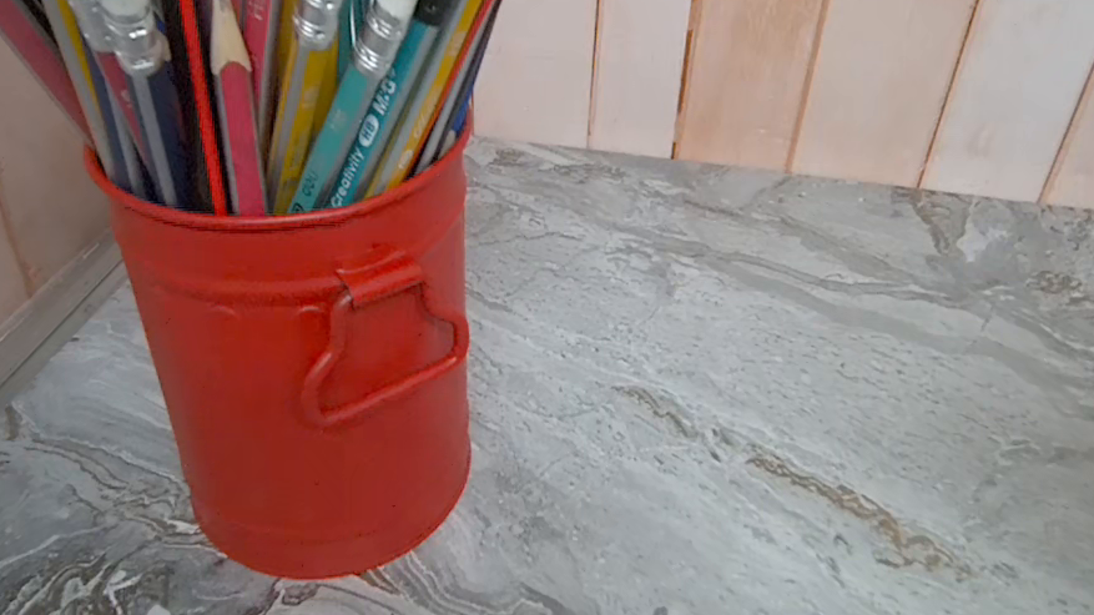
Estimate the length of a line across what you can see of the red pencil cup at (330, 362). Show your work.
Real size ≈ 7.7 cm
Opposite edges: (156, 368), (465, 358)
Size in pixels = sqrt((465 - 156)^2 + (368 - 358)^2) = 309 px
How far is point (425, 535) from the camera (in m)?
0.25
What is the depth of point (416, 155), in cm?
18.9
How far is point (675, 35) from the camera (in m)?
0.44
